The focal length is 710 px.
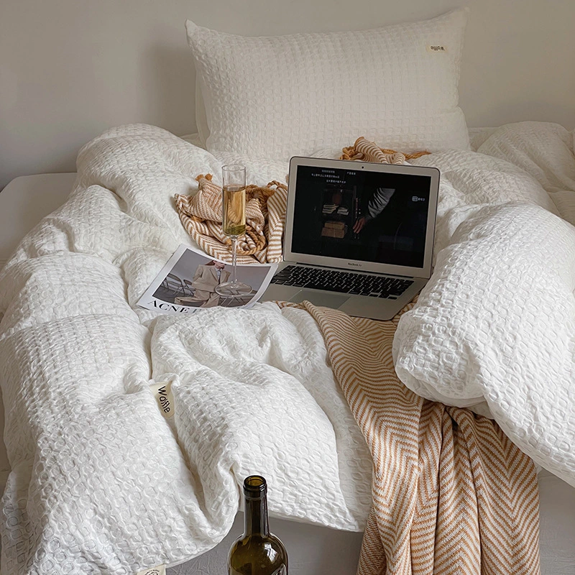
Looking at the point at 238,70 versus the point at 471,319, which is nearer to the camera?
the point at 471,319

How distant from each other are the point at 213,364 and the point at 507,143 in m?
1.25

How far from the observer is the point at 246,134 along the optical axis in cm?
192

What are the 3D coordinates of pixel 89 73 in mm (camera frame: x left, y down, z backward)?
(631, -681, -2252)

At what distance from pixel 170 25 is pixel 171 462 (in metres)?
1.72

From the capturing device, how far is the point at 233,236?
54.2 inches

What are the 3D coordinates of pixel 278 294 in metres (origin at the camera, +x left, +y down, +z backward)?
(0.02, 0.01, -1.35)

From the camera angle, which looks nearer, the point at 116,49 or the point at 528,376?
the point at 528,376

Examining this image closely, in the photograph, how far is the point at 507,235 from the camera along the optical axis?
3.54 feet

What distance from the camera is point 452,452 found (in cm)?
92

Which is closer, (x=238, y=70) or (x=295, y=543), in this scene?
(x=295, y=543)

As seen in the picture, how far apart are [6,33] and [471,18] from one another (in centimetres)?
144

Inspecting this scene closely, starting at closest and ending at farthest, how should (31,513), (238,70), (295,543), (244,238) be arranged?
(31,513), (295,543), (244,238), (238,70)

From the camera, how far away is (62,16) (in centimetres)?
218

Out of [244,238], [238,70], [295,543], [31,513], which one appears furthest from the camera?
[238,70]

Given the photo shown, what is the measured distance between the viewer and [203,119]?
216 centimetres

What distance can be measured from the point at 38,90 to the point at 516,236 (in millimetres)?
1754

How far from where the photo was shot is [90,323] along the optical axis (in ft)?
3.43

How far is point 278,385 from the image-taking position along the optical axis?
0.94 metres

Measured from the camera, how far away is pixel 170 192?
5.14ft

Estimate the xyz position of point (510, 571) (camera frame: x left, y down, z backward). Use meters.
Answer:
(-0.28, 0.36, -0.89)

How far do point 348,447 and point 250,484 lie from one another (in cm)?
22

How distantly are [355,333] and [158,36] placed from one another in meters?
1.47
